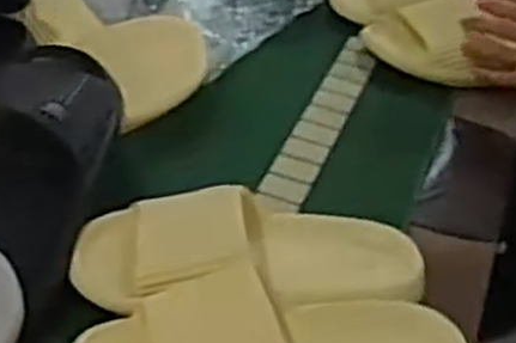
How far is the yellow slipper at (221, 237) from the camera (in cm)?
70.1
